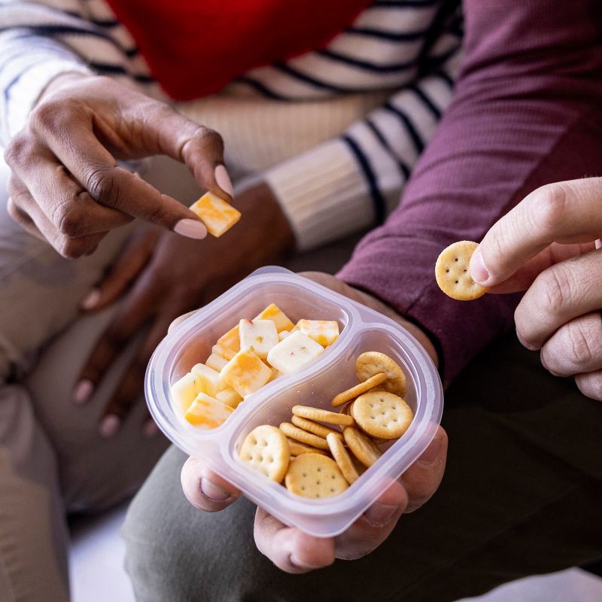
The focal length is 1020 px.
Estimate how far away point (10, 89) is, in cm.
56.2
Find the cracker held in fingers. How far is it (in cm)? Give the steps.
Position in the image: (457, 272)
Opposite edges: (453, 243), (463, 300)
Apparent span = sqrt((463 - 453)^2 + (300 - 243)^2) = 58 px
True span: about 2.5 cm
Distance from the camera = focal length * true span / apparent span = 1020 * 2.5 / 58 = 44.0 cm
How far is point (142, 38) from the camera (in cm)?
62.4
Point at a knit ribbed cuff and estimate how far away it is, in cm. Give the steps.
Position in the image: (322, 194)
Opposite edges: (299, 156), (347, 234)
Apparent span = sqrt((347 - 299)^2 + (234 - 156)^2) = 92 px
True span: about 5.8 cm
Distance from the camera = focal length * true span / apparent span = 1020 * 5.8 / 92 = 64.3 cm
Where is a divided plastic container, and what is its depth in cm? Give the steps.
Position in the image: (294, 393)
Opposite edges: (156, 351), (432, 434)
Apparent span = sqrt((432 - 156)^2 + (434 - 351)^2) = 288 px
True span: about 12.6 cm
Distance from the camera = focal length * true span / apparent span = 1020 * 12.6 / 288 = 44.6 cm
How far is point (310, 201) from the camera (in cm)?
63.9
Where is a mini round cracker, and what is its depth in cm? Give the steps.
Position in the image: (382, 415)
Opposite edges: (353, 406), (411, 422)
Apparent span = sqrt((411 - 353)^2 + (422 - 406)^2) = 60 px
True span: about 2.5 cm
Distance from the camera = focal length * true span / apparent span = 1020 * 2.5 / 60 = 42.5 cm
